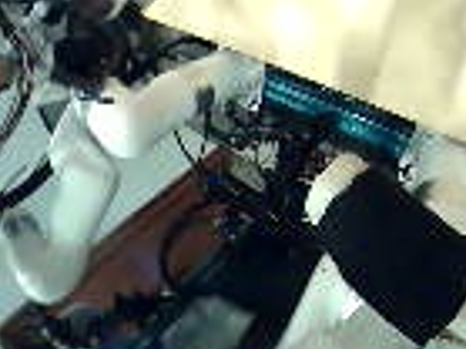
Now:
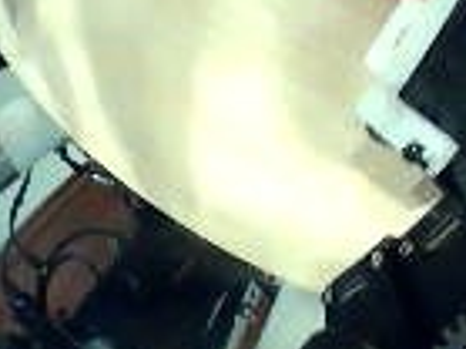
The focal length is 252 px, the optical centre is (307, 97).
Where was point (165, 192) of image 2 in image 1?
[364, 69]
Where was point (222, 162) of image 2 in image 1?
[413, 24]
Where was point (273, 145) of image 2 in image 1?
[437, 5]
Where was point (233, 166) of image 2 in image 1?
[418, 24]
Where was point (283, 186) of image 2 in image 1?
[441, 27]
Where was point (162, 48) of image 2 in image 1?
out of view
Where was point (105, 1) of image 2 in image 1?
out of view
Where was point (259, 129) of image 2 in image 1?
out of view
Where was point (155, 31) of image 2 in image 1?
out of view
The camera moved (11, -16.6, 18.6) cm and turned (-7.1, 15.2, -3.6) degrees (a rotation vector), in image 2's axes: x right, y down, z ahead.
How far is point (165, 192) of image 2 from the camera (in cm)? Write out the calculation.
Same point in image 1: (364, 69)
Lens distortion: too large to triangulate
Depth ≈ 18.8 cm
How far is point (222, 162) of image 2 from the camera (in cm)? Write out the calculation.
Same point in image 1: (413, 24)
Lens distortion: too large to triangulate
Depth ≈ 13.7 cm
